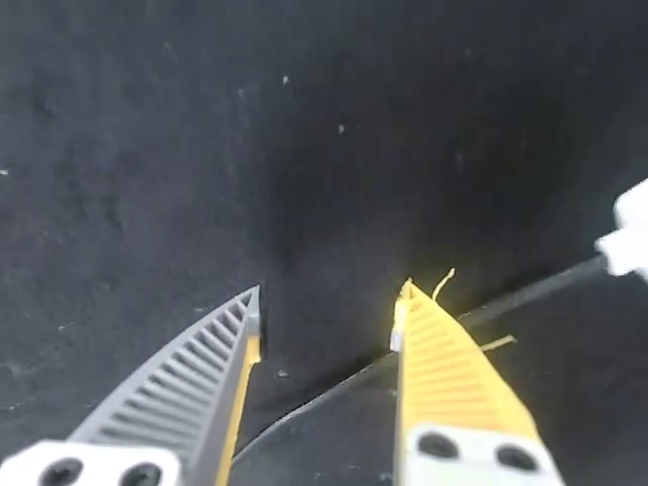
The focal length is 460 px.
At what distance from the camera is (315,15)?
4.08 inches

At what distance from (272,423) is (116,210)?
0.091 metres

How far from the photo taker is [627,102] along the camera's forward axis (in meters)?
0.114

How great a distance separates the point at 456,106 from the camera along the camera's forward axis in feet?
0.371

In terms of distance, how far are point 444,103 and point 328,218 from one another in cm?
4.1

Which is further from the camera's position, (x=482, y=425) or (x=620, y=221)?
(x=620, y=221)

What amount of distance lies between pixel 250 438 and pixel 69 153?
11.2 cm

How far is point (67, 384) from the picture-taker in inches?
5.90

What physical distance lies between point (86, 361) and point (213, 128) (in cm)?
8.7

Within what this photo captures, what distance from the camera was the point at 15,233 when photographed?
0.124 metres

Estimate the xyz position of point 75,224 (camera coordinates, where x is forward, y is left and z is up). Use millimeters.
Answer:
(123, 63, 3)

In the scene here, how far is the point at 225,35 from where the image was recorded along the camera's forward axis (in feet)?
0.344

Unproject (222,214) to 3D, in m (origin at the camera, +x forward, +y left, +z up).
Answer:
(0.124, 0.024, 0.006)

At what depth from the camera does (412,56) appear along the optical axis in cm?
10.8

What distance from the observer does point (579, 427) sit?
164 millimetres

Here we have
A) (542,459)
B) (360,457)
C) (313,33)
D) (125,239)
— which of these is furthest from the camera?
(360,457)

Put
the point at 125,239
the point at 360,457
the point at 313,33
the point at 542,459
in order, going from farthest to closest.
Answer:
the point at 360,457 → the point at 125,239 → the point at 313,33 → the point at 542,459

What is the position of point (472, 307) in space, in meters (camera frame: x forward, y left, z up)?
(0.141, -0.049, -0.022)

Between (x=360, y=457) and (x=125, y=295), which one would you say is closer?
(x=125, y=295)

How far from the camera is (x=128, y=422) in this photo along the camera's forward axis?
78 millimetres

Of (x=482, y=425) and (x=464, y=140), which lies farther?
(x=464, y=140)

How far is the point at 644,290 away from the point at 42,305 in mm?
179

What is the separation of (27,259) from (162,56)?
2.71 inches
